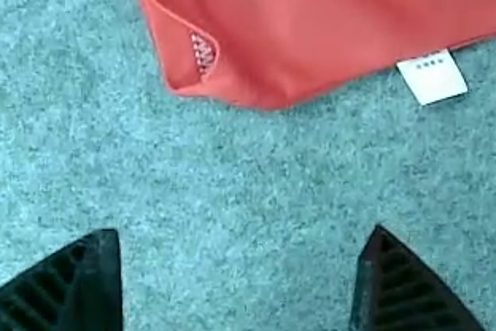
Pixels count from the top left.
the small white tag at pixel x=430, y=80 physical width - 1.6 cm
